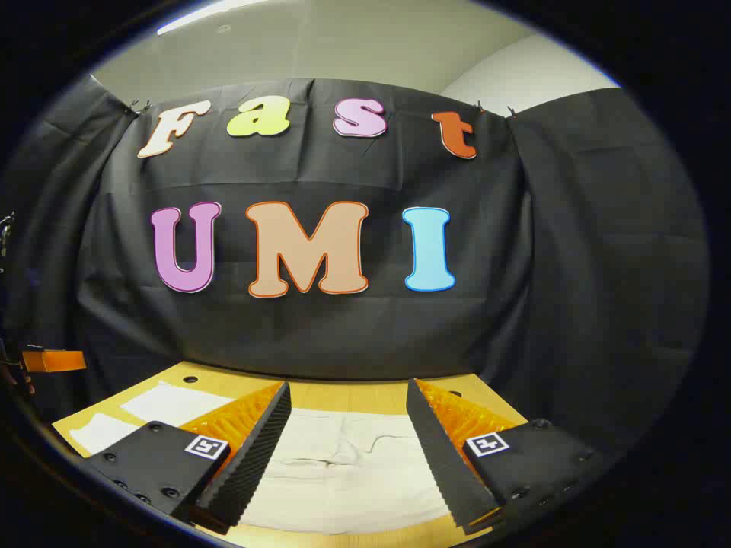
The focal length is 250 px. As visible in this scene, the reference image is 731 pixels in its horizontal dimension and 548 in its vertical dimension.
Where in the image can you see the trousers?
(339, 476)

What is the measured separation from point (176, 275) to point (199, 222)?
193mm

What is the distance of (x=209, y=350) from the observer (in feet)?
2.069

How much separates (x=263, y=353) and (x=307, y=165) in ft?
2.132

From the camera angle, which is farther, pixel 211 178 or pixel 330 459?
pixel 211 178

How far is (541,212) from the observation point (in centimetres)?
68.4

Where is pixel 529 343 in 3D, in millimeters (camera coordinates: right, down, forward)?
(594, 275, 695)

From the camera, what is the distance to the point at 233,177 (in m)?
0.575

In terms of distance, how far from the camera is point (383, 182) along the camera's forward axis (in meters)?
0.663

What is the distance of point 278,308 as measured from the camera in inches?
25.42

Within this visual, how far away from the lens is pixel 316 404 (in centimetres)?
52.5

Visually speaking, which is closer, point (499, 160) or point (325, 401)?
point (325, 401)

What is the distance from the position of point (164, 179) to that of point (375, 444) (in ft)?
3.247

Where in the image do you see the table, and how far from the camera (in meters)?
(348, 396), 0.566 meters

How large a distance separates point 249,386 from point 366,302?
454 millimetres

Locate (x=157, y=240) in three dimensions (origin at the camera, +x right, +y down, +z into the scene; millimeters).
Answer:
(-623, -123, 527)

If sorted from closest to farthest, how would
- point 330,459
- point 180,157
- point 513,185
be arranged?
point 330,459, point 180,157, point 513,185

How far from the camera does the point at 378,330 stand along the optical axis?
26.92 inches

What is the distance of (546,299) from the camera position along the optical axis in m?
0.658

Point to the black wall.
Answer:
[316, 335]
